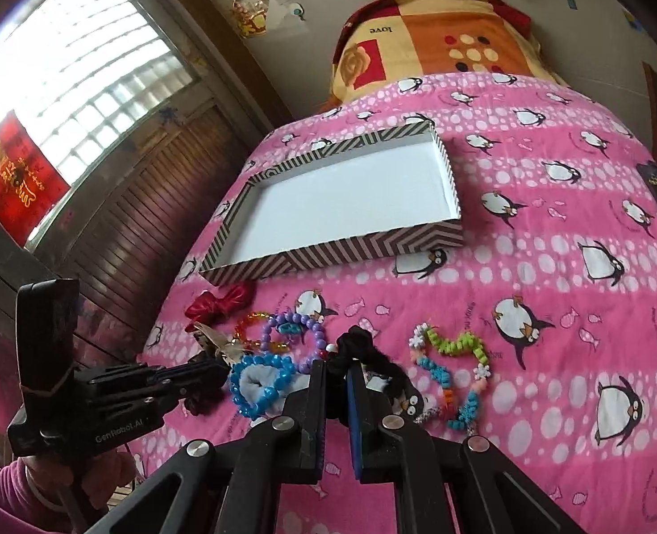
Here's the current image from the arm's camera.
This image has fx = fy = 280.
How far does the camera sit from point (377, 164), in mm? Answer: Roughly 383 mm.
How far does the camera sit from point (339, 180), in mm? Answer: Roughly 399 mm.
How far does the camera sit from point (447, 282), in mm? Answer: Roughly 226 mm.
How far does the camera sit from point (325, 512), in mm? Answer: Roughly 142 mm.
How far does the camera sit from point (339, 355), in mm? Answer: Roughly 116 mm.
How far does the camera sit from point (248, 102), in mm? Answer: Roughly 765 mm.
